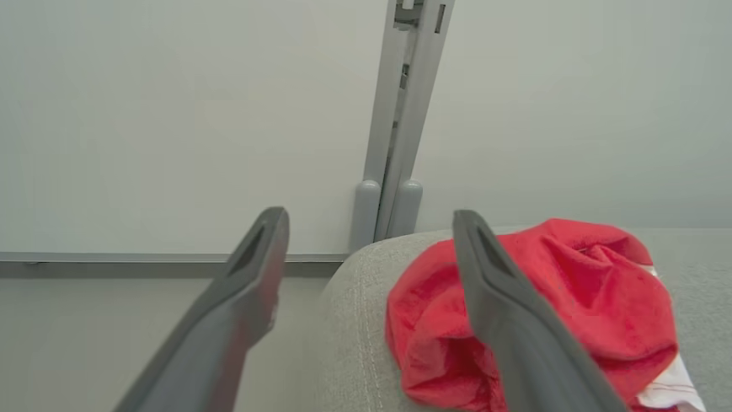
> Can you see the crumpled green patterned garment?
nope
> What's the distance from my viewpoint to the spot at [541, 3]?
Its depth is about 52.8cm.
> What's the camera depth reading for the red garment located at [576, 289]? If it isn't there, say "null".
Roughly 21.3cm from the viewpoint.
